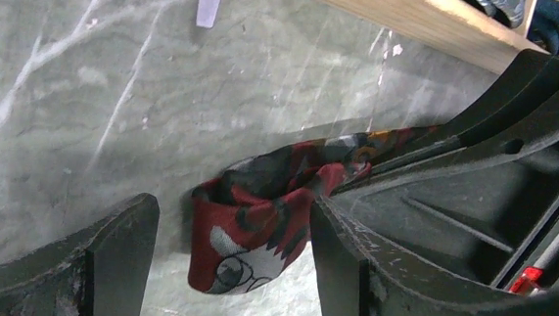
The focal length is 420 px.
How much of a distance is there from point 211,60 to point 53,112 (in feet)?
0.189

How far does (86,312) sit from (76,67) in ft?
0.239

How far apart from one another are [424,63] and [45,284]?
8.92 inches

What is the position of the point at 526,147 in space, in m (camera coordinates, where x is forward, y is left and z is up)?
(0.166, -0.093, 0.004)

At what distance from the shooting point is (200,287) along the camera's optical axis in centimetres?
14.9

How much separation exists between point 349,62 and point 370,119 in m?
0.036

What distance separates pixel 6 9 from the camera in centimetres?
10.6

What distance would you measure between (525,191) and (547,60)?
5.7 centimetres

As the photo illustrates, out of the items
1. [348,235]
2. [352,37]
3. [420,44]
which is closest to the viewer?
[348,235]

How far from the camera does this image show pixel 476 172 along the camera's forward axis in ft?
0.594

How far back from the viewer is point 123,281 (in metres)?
0.110

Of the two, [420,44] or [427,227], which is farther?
[420,44]

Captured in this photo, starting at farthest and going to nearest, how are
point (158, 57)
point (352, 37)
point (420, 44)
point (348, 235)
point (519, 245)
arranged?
1. point (420, 44)
2. point (352, 37)
3. point (519, 245)
4. point (158, 57)
5. point (348, 235)

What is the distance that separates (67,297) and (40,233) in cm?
6.2

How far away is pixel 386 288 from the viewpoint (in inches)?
2.87

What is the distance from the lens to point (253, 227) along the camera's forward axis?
0.480 ft

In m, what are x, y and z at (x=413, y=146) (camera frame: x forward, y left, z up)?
(0.200, -0.061, 0.005)

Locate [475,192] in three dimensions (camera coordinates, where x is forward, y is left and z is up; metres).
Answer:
(0.185, -0.082, -0.014)

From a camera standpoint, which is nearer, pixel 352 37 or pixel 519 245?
pixel 519 245

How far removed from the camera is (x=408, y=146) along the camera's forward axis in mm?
201

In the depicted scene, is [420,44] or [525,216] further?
[420,44]

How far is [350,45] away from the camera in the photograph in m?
0.200

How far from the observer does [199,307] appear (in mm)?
179
